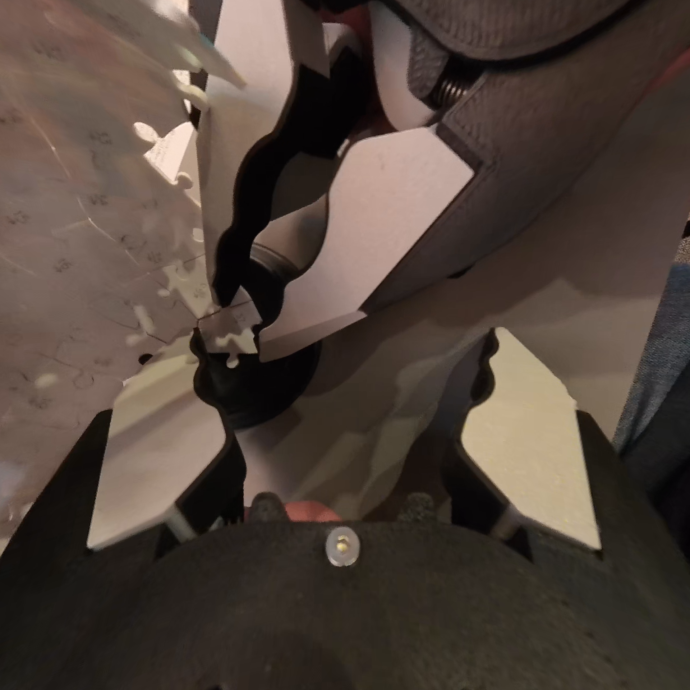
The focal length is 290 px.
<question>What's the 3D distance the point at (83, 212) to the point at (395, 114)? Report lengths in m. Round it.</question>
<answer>0.09 meters</answer>
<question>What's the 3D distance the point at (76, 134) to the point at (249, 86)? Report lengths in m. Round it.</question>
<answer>0.05 meters</answer>
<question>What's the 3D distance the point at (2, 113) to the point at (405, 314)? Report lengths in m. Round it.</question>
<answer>0.13 meters</answer>
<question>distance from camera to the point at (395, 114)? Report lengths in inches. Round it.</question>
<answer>3 inches</answer>
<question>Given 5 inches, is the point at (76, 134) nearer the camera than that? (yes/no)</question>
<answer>yes</answer>
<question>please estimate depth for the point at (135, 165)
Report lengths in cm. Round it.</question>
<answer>9 centimeters</answer>
